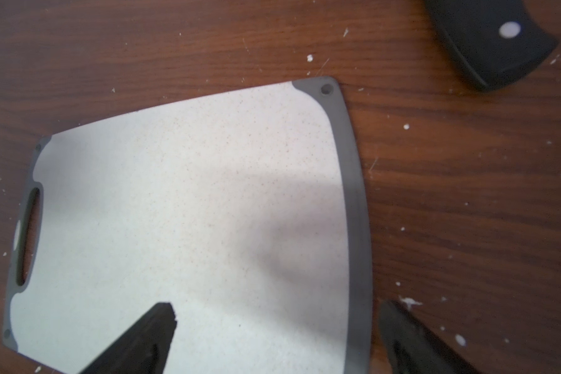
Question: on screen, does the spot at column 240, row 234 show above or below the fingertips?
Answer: Above

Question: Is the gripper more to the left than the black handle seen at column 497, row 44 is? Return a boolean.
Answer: True

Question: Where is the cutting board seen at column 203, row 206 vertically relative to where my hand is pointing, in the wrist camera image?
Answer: Up: 0.3 cm

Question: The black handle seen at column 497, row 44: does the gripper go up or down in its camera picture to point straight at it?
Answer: Up

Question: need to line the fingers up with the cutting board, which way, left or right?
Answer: Left

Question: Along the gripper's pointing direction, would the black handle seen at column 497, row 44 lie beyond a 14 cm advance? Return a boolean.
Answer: False

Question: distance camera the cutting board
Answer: 16.2 cm

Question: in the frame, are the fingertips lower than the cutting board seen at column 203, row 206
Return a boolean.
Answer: True

